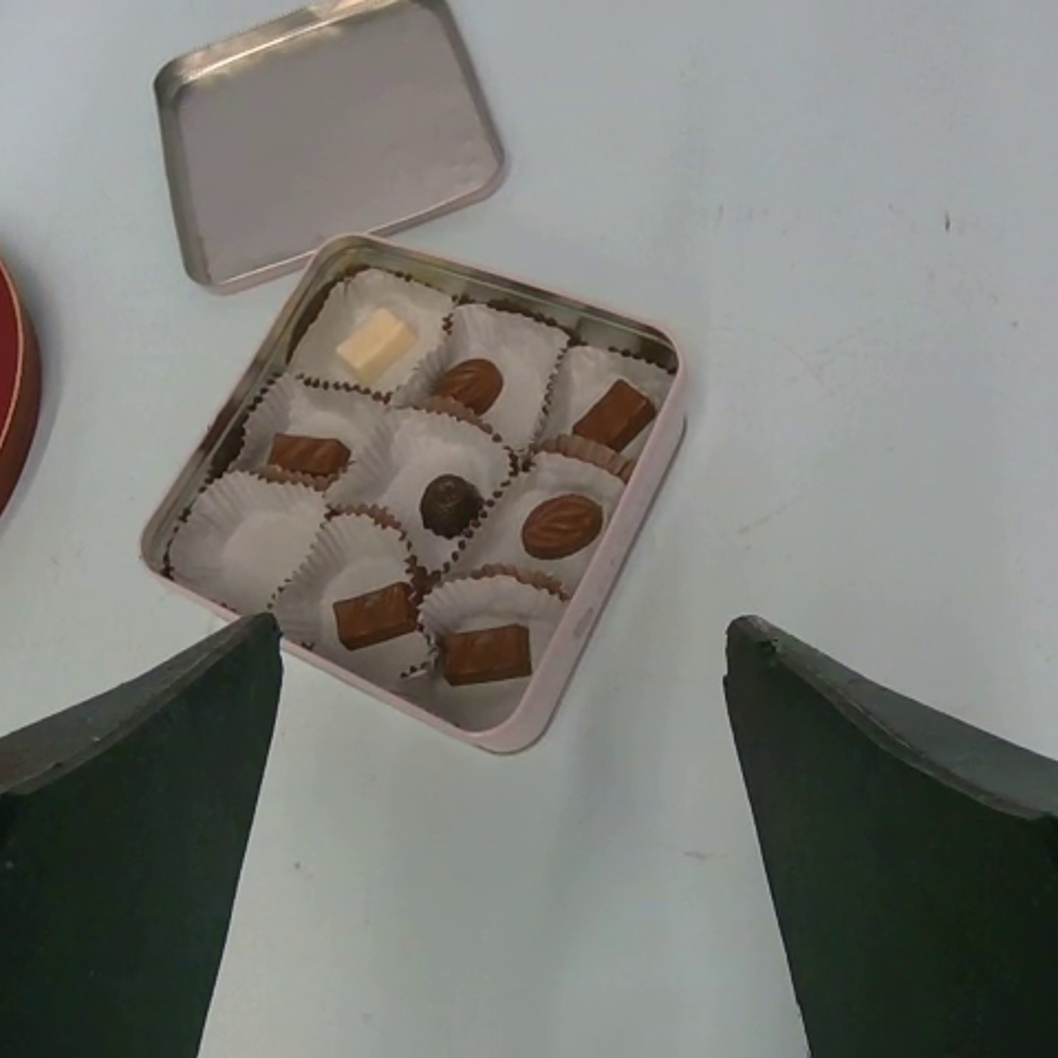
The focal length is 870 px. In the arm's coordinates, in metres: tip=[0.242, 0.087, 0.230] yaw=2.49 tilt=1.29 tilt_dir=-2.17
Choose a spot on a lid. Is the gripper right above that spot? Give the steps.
Lid: at (336, 120)
Going straight down, the gripper lands at: (608, 780)
Gap right in the picture ~ -0.136 m
Gap up in the picture ~ 0.372 m
Picture right, in the arm's axes = (cos(yaw), sin(yaw)) = (cos(2.49), sin(2.49)) = (-0.795, 0.606)
Picture up, in the arm's axes = (-sin(yaw), cos(yaw)) = (-0.606, -0.795)
Move = gap right * picture right + gap up * picture up = -0.136 * (-0.795, 0.606) + 0.372 * (-0.606, -0.795) = (-0.117, -0.378) m
Goal = tip + move = (0.242, 0.087) + (-0.117, -0.378) = (0.125, -0.291) m
Distance to move = sqrt((-0.117)**2 + (-0.378)**2) = 0.396 m
Lined up (within 0.02 m)? 0.396 >= 0.02, so no
